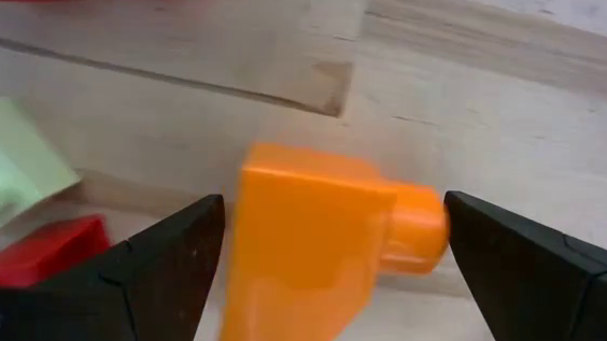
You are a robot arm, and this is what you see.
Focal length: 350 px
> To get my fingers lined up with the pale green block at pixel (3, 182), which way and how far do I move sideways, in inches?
3.4 to the left
